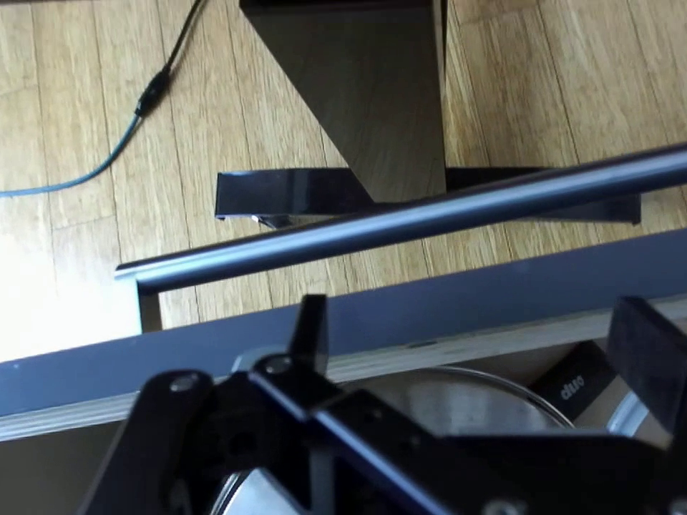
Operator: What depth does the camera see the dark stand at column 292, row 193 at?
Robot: Roughly 780 millimetres from the viewpoint.
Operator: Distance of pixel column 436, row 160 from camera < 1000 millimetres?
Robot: yes
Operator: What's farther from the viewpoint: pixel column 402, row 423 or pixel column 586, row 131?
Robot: The farther one is pixel column 586, row 131.
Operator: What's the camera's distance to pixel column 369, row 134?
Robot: Maybe 454 millimetres.
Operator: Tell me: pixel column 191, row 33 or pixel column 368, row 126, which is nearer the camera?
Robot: Pixel column 368, row 126 is the nearer one.
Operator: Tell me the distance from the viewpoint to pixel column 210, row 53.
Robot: Somewhere near 981 millimetres.
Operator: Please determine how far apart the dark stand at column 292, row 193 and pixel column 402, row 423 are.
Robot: It's about 706 millimetres.
